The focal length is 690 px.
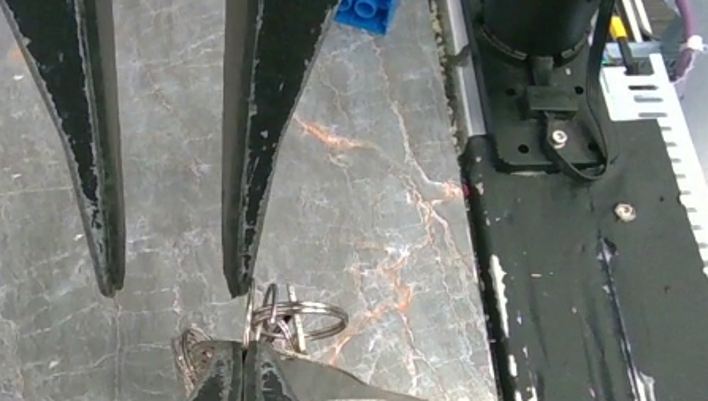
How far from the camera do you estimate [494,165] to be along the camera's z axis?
1.353ft

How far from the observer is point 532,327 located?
366 mm

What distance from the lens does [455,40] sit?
17.97 inches

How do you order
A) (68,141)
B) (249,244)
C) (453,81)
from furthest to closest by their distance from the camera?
(453,81), (249,244), (68,141)

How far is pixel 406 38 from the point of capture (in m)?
0.456

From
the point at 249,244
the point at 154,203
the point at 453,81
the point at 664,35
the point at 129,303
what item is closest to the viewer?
the point at 249,244

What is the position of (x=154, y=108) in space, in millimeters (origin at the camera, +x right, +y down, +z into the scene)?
(-121, -56, 411)

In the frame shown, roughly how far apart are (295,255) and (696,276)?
213 millimetres

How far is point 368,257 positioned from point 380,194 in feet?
0.133

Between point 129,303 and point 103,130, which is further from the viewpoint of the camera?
point 129,303

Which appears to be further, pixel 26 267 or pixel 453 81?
pixel 453 81

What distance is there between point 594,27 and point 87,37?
38.6 cm

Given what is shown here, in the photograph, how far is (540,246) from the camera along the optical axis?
1.279ft

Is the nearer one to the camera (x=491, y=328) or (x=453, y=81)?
(x=491, y=328)

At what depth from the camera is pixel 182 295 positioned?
13.92 inches

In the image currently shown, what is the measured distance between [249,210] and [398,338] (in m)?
0.232

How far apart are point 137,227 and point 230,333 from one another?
82mm

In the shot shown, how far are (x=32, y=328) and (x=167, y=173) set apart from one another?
11.5 cm

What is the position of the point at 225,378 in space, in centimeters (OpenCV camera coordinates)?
(-2.3, 3.2, 11.9)

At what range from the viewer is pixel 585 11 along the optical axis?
414 millimetres

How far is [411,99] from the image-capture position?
0.432 metres

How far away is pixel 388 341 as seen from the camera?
1.164 feet

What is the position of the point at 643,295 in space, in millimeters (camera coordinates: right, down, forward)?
(150, 51, 380)
